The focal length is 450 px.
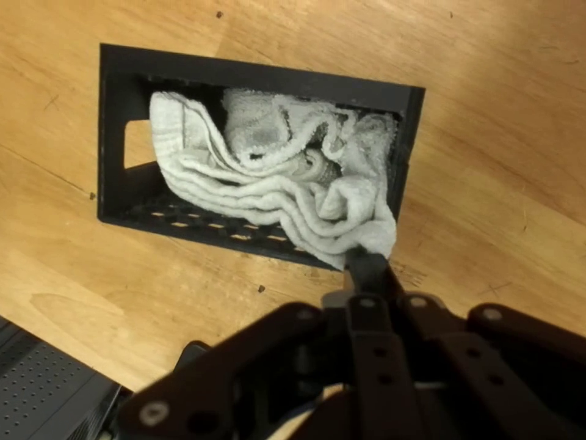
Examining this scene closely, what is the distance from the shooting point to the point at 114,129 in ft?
0.660

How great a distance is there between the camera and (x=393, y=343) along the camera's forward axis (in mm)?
101

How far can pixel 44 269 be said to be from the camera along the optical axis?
1.247 ft

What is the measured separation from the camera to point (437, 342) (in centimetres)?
10.2

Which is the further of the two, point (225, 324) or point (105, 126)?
point (225, 324)

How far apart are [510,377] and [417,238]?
0.231 m

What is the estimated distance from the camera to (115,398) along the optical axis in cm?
118.6

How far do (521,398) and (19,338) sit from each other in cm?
111.8

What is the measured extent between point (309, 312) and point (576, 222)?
0.253 meters

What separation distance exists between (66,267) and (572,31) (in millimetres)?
402

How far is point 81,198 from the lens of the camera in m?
0.357

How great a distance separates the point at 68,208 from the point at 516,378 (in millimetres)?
356

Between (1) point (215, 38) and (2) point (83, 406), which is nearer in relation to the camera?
(1) point (215, 38)

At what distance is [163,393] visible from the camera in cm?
9.0

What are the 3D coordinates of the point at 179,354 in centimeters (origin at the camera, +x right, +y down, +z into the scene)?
(-9.6, 11.4, 37.6)

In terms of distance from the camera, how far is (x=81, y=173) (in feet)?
1.153

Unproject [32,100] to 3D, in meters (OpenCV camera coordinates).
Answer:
(-0.201, -0.092, 0.343)

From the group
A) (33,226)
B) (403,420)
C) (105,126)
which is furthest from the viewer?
(33,226)

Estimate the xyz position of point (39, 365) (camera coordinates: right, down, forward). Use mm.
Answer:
(-596, 342, 1043)

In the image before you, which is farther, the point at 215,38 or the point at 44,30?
the point at 44,30

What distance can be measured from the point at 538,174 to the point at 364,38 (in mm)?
143

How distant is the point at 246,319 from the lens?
1.171 feet

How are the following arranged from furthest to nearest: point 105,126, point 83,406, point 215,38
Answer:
1. point 83,406
2. point 215,38
3. point 105,126
